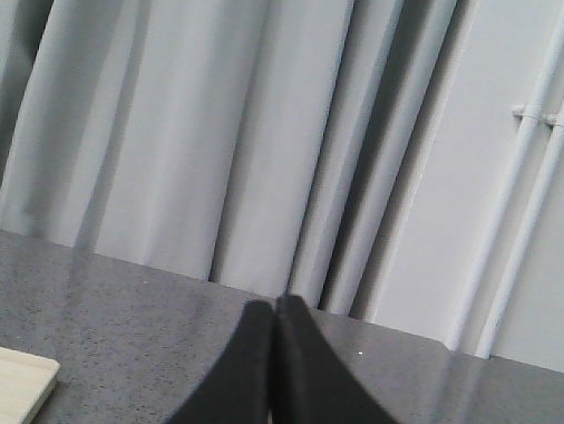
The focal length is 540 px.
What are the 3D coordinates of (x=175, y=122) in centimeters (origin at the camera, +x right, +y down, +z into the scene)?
(-14.2, -12.0, 72.5)

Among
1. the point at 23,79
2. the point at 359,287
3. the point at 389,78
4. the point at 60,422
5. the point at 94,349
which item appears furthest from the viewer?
the point at 359,287

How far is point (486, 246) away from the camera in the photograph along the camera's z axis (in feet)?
2.551

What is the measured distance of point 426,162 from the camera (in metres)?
0.765

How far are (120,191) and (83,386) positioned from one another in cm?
37.5

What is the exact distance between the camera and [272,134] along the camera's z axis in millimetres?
748

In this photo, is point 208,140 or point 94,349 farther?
point 208,140

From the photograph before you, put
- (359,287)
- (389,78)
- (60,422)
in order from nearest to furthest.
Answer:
(60,422) < (389,78) < (359,287)

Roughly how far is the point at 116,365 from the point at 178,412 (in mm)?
435

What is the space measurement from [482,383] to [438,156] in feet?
0.986

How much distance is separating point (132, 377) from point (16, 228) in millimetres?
364

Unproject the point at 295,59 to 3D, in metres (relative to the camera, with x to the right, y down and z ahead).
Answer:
(0.019, -0.205, 0.728)

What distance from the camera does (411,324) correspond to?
80.7 centimetres

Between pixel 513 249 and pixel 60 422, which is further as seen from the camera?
pixel 513 249

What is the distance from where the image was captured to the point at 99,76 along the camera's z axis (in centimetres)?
72.8

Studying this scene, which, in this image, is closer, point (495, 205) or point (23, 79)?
point (23, 79)

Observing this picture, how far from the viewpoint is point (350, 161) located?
75.9 centimetres

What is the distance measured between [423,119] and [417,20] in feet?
0.445

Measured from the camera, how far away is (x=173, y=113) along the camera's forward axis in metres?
0.728

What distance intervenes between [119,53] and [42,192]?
214 mm

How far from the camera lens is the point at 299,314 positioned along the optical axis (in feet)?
0.346

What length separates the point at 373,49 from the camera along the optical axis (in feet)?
2.388

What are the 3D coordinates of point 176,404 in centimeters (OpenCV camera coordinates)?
(-8.5, 15.4, 44.8)
